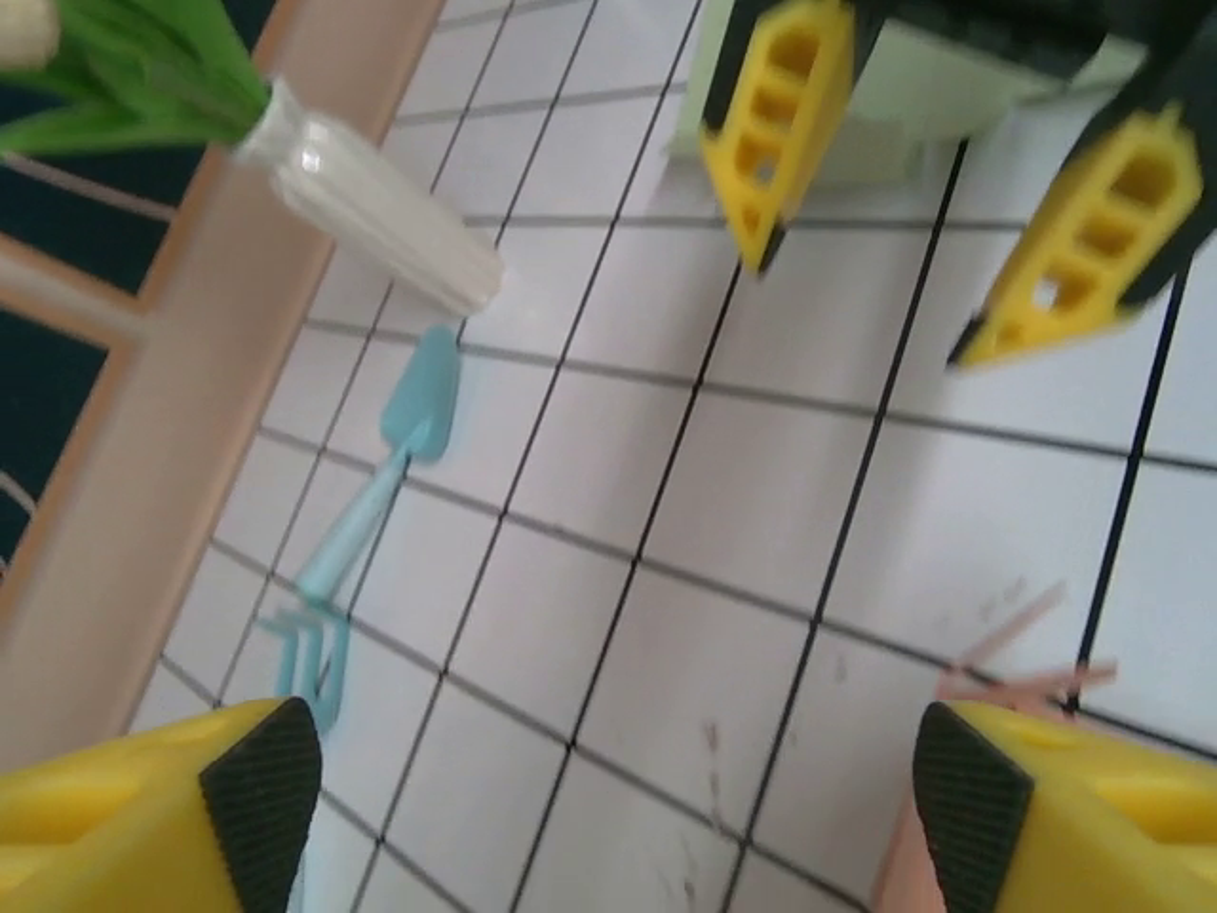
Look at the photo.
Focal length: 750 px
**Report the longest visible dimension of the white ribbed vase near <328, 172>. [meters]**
Roughly 0.177 meters.

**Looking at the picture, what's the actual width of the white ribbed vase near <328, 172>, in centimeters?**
5.5 centimeters wide.

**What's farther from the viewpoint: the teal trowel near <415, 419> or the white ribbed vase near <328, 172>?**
The teal trowel.

